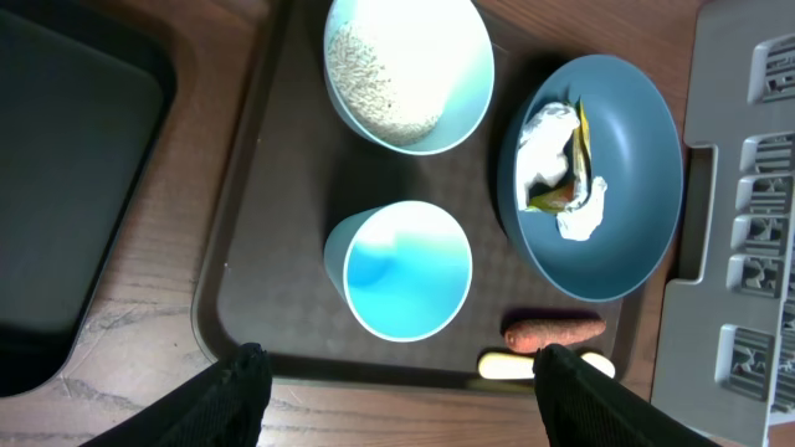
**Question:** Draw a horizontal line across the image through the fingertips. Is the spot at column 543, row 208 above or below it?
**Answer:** The spot at column 543, row 208 appears above the fingertips in the image.

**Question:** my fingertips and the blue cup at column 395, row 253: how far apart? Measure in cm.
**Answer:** Looks like 20.1 centimetres.

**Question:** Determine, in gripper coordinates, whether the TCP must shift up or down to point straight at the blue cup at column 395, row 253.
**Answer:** You'd move down.

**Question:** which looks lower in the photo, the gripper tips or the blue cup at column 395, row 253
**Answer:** In the photo, the gripper tips appear lower than the blue cup at column 395, row 253.

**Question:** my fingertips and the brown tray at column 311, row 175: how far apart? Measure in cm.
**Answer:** Looks like 20.2 centimetres.

